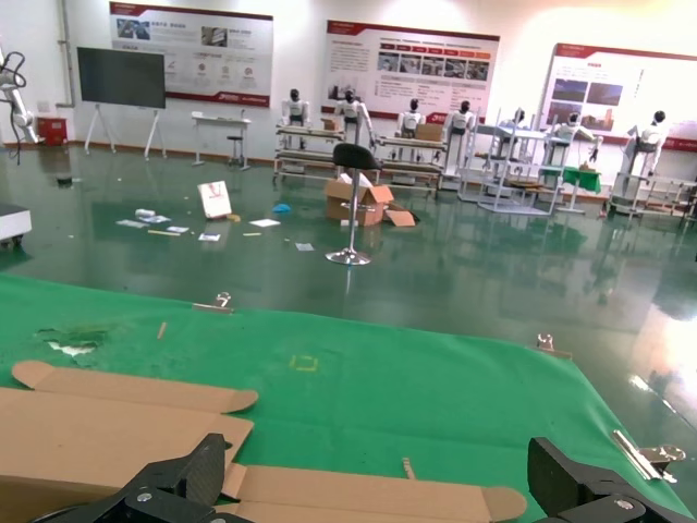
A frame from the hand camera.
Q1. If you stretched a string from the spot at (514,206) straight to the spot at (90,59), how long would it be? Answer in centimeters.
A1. approx 534.4 cm

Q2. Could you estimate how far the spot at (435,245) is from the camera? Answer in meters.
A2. Depth: 3.654 m.

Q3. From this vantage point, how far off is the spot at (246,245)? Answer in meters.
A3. About 3.370 m from the camera.

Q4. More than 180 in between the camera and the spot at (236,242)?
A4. no

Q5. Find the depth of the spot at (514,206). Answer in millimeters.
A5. The camera is 4896 mm from the spot at (514,206).

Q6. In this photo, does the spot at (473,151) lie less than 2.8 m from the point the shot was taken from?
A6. no

